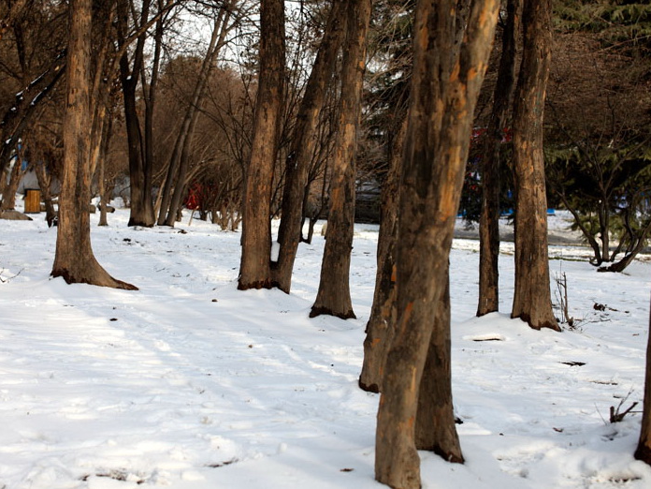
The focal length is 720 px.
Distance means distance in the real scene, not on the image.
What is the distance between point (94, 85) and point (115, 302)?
400 centimetres

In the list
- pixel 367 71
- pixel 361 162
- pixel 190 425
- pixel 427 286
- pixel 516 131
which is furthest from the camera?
pixel 361 162

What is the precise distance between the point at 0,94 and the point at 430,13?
22.7 metres

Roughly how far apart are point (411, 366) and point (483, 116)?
1270 cm

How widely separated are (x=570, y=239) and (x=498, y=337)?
79.9ft

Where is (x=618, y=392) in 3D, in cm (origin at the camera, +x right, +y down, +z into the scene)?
(246, 124, 617)

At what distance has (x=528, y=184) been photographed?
8234mm

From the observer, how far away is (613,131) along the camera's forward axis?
1721cm

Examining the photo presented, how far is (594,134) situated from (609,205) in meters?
2.53

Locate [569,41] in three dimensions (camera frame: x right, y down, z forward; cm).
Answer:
(537, -447, 1618)

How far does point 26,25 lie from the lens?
1513 cm

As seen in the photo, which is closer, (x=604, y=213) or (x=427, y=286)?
(x=427, y=286)

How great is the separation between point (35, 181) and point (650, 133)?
39104mm

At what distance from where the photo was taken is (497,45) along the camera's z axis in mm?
14761

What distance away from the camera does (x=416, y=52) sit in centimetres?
357

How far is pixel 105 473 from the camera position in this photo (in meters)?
3.67

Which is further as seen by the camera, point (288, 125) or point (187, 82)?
point (187, 82)

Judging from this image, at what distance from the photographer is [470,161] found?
19427 millimetres

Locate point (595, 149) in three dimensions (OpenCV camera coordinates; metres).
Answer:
(6.21, -2.19, 16.92)

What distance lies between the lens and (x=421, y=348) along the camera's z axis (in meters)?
3.53

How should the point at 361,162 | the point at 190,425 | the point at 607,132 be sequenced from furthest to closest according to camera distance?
the point at 361,162
the point at 607,132
the point at 190,425

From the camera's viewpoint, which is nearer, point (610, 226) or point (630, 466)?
point (630, 466)

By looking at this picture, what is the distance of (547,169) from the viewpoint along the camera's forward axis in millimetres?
19111
